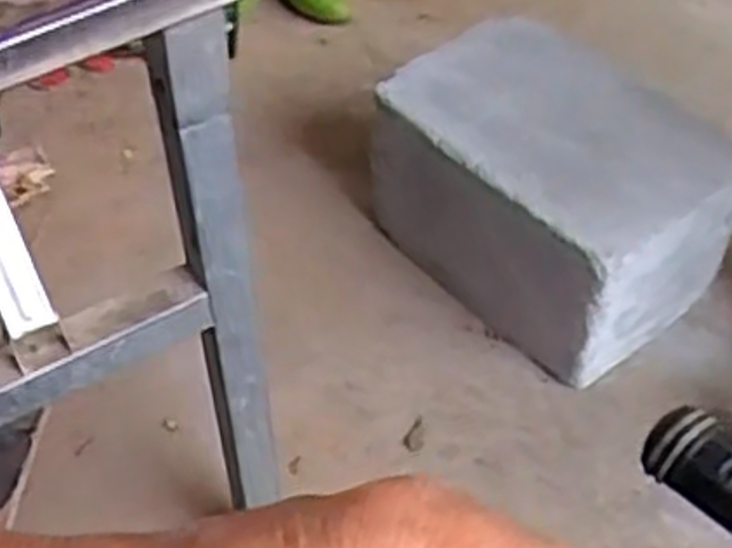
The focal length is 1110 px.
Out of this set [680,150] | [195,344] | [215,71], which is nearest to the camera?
[215,71]

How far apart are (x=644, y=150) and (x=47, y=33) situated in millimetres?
595

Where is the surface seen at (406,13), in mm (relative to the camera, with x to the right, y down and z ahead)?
(50, -324, 1395)

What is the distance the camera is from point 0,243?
638mm

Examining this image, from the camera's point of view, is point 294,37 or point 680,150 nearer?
point 680,150

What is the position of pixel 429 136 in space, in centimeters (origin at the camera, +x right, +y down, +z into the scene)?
(5.7, -12.6, 102.9)

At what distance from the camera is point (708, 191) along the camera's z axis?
0.94m

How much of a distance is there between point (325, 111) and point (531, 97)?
359 mm

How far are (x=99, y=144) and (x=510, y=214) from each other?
0.54 metres

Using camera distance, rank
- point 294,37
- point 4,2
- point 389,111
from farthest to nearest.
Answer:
1. point 294,37
2. point 389,111
3. point 4,2

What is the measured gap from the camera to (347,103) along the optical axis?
1.35 metres

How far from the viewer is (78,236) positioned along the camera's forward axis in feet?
3.96

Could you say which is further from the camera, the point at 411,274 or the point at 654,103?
the point at 411,274

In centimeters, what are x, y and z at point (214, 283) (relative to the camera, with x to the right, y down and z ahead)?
(-9.5, 0.6, 69.0)

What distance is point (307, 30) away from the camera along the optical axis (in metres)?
1.35

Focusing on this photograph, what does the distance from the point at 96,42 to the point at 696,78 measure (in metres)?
0.83

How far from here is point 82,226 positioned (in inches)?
47.89

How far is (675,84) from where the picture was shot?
1.17m

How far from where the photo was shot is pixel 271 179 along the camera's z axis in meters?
1.23

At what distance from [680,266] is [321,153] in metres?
0.43

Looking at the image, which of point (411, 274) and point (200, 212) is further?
point (411, 274)

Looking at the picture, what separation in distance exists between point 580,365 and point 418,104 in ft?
0.92

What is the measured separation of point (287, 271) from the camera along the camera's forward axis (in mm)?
1146
